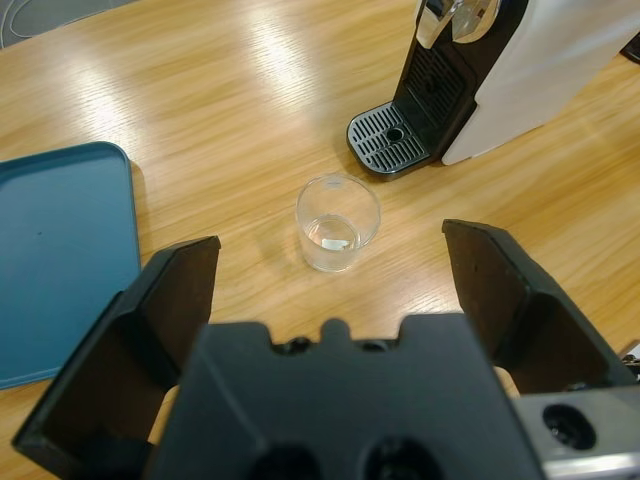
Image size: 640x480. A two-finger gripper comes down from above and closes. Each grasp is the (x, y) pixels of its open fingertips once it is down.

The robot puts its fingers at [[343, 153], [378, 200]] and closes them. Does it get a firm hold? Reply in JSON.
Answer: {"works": false, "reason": "slips"}

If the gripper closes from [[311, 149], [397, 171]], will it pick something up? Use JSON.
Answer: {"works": false, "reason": "misses"}

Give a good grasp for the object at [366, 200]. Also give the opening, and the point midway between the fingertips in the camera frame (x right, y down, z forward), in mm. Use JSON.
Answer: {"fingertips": [[292, 207], [385, 231]], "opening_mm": 90, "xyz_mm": [11, -37, 277]}

